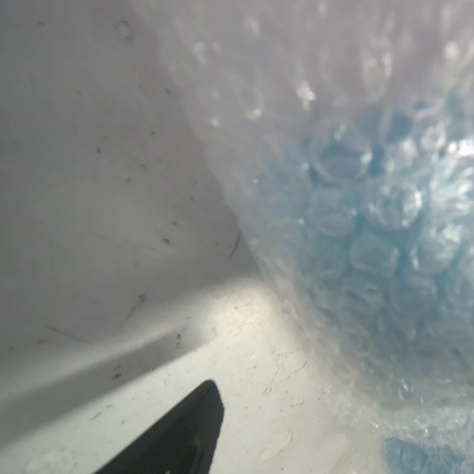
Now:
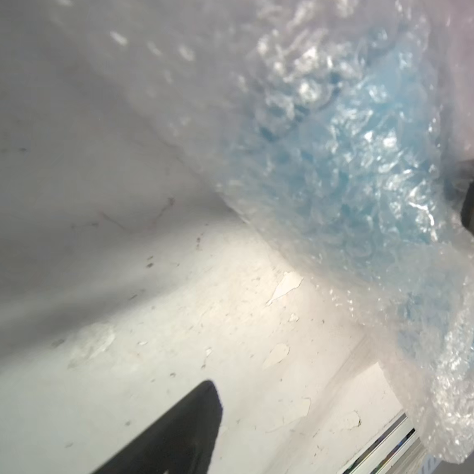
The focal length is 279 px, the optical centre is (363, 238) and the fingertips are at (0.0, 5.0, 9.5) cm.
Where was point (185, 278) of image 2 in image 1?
[163, 383]
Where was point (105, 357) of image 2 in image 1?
out of view
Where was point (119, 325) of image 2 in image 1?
[80, 450]
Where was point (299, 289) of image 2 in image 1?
[305, 369]
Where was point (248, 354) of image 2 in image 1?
[242, 450]
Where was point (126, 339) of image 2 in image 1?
[89, 462]
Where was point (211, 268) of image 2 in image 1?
[195, 365]
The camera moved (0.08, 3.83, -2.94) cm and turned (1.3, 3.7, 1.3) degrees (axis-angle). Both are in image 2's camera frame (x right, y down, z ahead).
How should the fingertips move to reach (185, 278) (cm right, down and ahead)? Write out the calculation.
In image 1: (163, 383)
Lens distortion: small
Corrected for the turn = (163, 383) rotated by (-1.3, -3.7, -1.3) degrees = (135, 404)
Shift in y = 404 - 278 = 126 px
Pixels from centre = 404 - 238 = 166 px
Depth = (focal length × move down - pixels from centre × move ahead) / shift = (279 × 3.83 - 166 × (-2.94)) / 126 = (1068.57 - (-488.04)) / 126 = 1556.61 / 126 = 12.4 cm
Right of the camera = (x - centre x) × depth / focal length = (185 - 363) × 12.4 / 279 = -7.9 cm
Down from the camera = (y - centre y) × depth / focal length = (278 - 238) × 12.4 / 279 = 1.8 cm
Offset = (right, down, depth) - fingertips = (-7.9, 1.8, 12.4) - (0.0, 5.0, 9.5) = (-7.9, -3.2, 2.9) cm
Between the fingers? no
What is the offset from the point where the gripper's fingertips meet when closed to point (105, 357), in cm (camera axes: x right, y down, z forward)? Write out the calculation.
In image 1: out of view, so can't triangulate
Estimated depth ≈ 11.6 cm
Right of the camera ≈ -10.8 cm
Down from the camera ≈ 4.7 cm
Offset = (right, down, depth) - fingertips = (-10.8, 4.7, 11.6) - (0.0, 5.0, 9.5) = (-10.8, -0.3, 2.1) cm
Between the fingers? no
